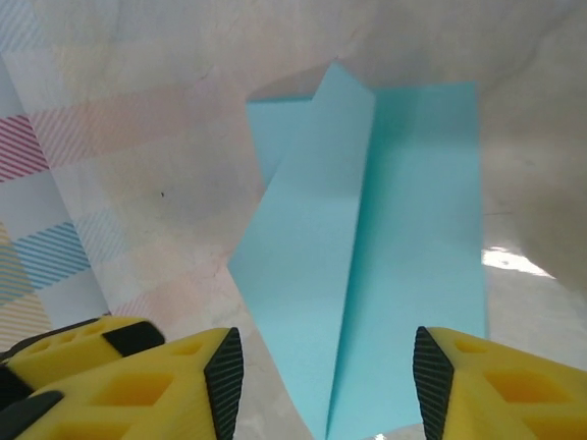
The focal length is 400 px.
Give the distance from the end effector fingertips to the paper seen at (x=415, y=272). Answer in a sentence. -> From the fingertips, the distance to the paper seen at (x=415, y=272) comes to 5 cm.
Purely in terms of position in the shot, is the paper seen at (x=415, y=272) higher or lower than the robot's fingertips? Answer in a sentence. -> In the shot, the paper seen at (x=415, y=272) appears higher than the robot's fingertips.
